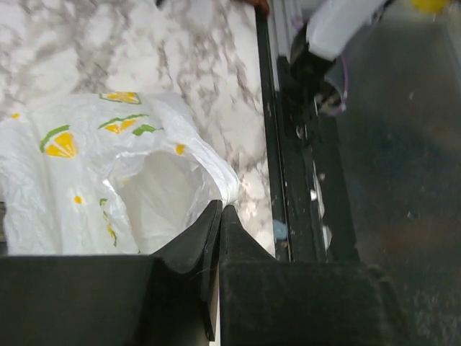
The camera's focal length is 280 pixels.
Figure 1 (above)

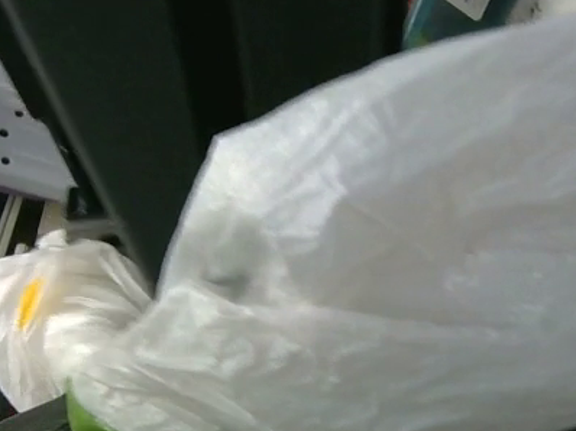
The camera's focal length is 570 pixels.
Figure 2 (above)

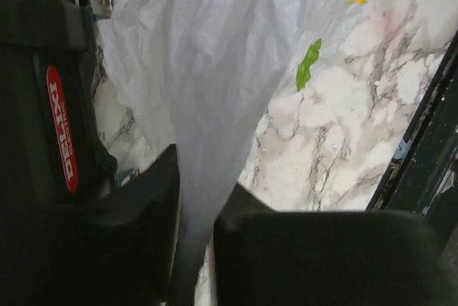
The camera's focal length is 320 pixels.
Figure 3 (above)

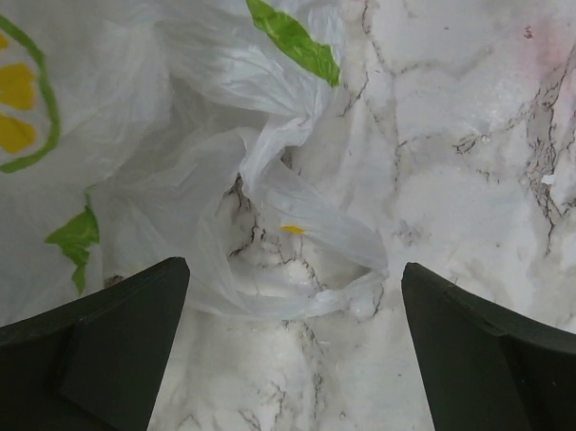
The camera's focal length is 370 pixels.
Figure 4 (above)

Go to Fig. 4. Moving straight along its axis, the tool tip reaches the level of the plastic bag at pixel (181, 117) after 10.2 centimeters.
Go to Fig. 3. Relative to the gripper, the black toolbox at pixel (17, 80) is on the left.
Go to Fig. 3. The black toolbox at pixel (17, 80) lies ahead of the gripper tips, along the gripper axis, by 2.6 centimeters.
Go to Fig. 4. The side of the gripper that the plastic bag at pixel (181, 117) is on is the left.
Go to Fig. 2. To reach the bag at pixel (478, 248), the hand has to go right.
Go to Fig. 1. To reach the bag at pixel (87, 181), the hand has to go left.
